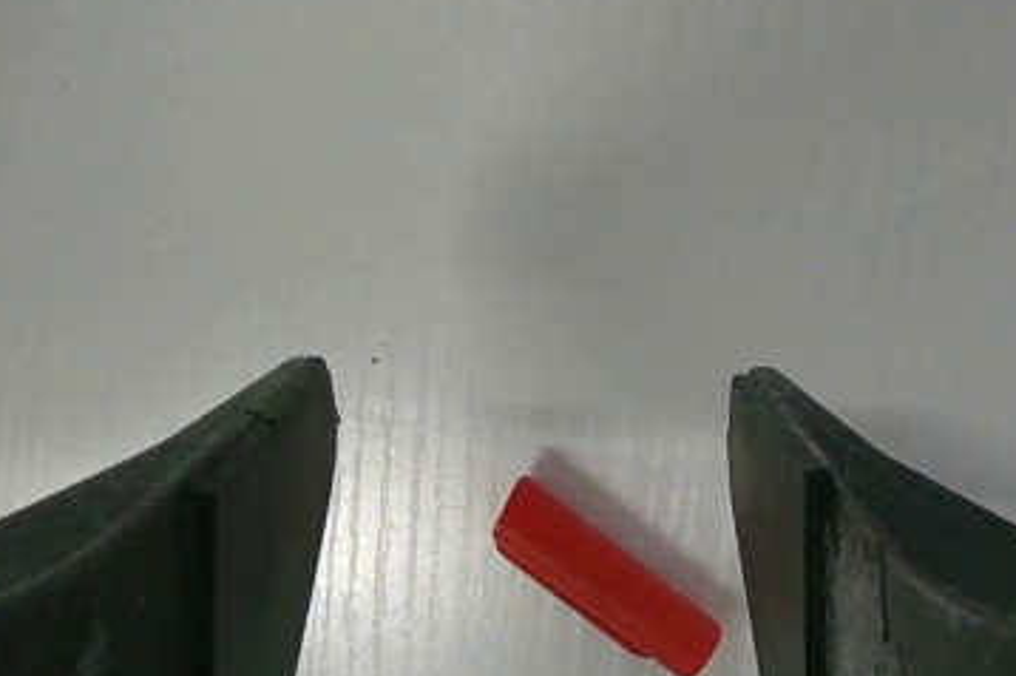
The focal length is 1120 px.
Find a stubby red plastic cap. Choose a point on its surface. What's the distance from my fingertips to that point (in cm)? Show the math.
Where the fingertips would meet: at (551, 374), depth ≈ 14.9 cm
Stubby red plastic cap: at (549, 541), depth ≈ 18.1 cm
Forward = object depth - fingertip depth = 18.1 - 14.9 = 3.2 cm
Right of the fingertips ≈ -0.1 cm
Down from the fingertips ≈ 3.1 cm
Distance = √(forward² + right² + down²) = √(3.2² + (-0.1)² + 3.1²) = 4.5 cm
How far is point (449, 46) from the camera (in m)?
0.18
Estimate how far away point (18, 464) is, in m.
0.20
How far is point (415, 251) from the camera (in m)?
0.19
